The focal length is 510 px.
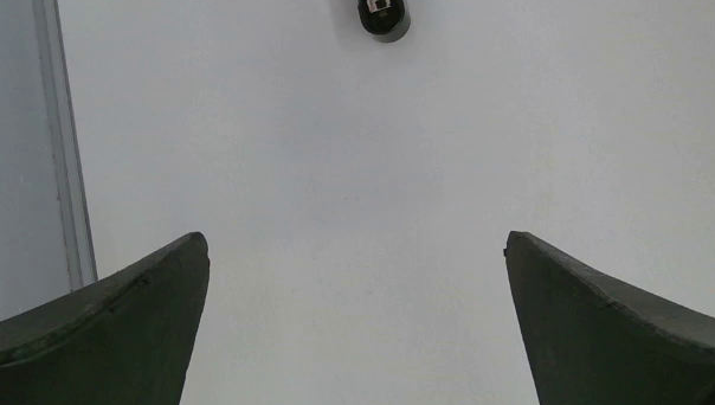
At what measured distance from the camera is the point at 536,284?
0.411 feet

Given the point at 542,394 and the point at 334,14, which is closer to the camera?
the point at 542,394

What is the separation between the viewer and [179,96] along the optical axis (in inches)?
14.25

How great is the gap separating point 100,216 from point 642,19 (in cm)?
37.5

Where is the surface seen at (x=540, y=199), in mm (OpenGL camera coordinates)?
(103, 2, -286)

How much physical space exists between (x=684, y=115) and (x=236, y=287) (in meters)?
0.28

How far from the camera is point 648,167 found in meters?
0.27

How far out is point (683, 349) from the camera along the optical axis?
6.9 centimetres

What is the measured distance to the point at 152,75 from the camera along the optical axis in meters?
0.37

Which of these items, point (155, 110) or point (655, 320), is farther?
point (155, 110)

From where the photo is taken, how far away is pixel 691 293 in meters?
0.26

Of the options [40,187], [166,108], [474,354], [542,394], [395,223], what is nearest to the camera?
[542,394]

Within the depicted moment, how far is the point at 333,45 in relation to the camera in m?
0.33

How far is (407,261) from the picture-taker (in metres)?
0.30

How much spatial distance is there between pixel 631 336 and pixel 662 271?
0.22m

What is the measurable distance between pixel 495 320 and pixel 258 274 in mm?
148

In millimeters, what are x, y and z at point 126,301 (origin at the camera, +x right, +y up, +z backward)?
(-44, -19, -98)

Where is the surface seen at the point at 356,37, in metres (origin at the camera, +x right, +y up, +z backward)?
(0.000, 0.107, -0.329)

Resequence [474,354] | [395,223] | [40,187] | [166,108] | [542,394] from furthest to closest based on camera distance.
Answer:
[40,187]
[166,108]
[395,223]
[474,354]
[542,394]

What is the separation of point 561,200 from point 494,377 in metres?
0.10

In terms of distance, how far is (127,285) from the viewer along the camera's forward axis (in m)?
0.10

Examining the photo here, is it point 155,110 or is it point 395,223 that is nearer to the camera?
point 395,223

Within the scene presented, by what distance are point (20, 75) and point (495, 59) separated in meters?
0.37
